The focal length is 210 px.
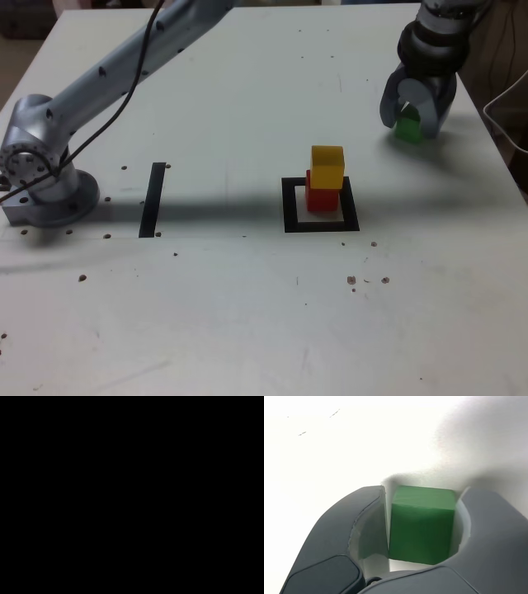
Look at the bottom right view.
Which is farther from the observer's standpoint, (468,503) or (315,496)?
(315,496)

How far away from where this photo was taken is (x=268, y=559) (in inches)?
8.07

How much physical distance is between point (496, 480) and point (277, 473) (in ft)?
0.55

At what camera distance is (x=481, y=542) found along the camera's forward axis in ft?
0.23

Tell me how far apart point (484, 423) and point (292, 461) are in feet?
0.46

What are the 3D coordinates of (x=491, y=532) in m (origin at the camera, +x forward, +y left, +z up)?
(0.075, -0.033, -0.013)

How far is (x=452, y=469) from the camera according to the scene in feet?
0.49

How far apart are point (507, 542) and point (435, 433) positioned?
3.66 inches

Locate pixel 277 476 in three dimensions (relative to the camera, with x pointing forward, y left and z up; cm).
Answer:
(17.1, 10.0, 1.5)

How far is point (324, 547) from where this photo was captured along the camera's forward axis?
7.5cm

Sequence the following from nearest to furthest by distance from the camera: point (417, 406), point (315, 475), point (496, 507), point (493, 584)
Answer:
point (493, 584)
point (496, 507)
point (417, 406)
point (315, 475)

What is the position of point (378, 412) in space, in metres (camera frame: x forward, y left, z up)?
(0.144, 0.012, 0.055)

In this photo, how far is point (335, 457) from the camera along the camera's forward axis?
0.521 feet

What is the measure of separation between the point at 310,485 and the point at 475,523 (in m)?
0.14

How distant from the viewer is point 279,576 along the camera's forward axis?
0.21m

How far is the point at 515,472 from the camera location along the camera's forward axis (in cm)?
14.5

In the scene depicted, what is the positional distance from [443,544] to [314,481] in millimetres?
112

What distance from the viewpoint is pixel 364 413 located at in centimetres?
14.5

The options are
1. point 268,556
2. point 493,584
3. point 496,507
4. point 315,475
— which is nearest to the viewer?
point 493,584

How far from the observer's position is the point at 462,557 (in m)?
0.07

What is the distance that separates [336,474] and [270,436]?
0.192ft

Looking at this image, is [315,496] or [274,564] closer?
[315,496]

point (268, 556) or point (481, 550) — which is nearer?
point (481, 550)
